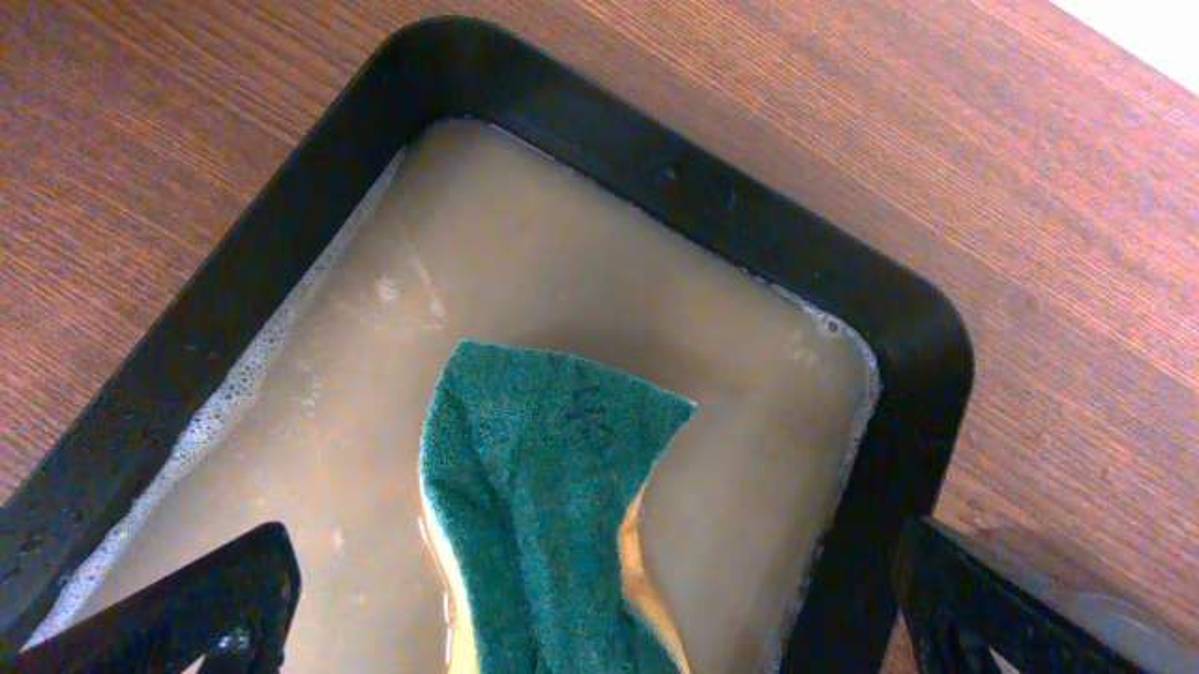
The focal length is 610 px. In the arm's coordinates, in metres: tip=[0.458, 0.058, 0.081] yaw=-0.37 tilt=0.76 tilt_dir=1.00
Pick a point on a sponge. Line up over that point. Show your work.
Sponge: at (551, 429)
Spot straight below the gripper: (552, 540)
Offset right in the image: about -0.002 m
Offset up in the image: about 0.026 m
Image right, in the arm's axes = (cos(yaw), sin(yaw)) = (cos(-0.37), sin(-0.37)) = (0.932, -0.362)
Image up, in the arm's axes = (-sin(yaw), cos(yaw)) = (0.362, 0.932)
Move = offset right * image right + offset up * image up = -0.002 * (0.932, -0.362) + 0.026 * (0.362, 0.932) = (0.008, 0.025) m
Goal = tip + move = (0.458, 0.058) + (0.008, 0.025) = (0.466, 0.083) m
Distance to move = sqrt(0.008^2 + 0.025^2) = 0.026 m
Lined up before the move (within 0.02 m)? 0.026 >= 0.02, so no
